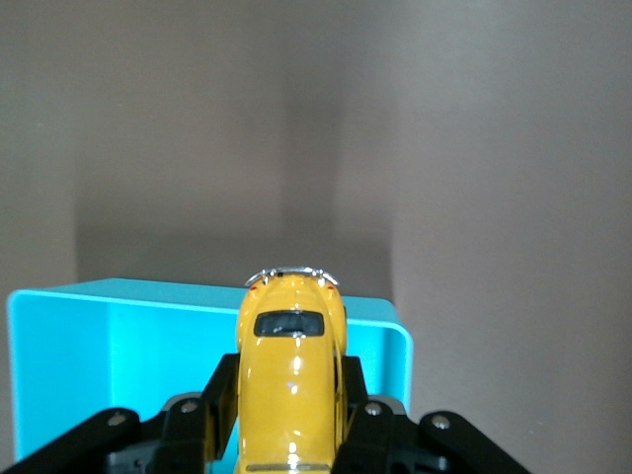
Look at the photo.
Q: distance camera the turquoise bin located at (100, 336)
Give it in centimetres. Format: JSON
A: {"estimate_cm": 40.1}
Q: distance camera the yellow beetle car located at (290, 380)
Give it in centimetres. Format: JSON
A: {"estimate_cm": 12.8}
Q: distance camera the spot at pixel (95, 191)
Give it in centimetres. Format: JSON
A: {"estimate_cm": 40.1}
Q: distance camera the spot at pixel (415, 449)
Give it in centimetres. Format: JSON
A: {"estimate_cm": 10.5}
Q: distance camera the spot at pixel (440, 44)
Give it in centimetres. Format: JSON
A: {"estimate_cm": 32.7}
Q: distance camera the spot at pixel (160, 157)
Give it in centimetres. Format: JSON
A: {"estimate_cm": 38.4}
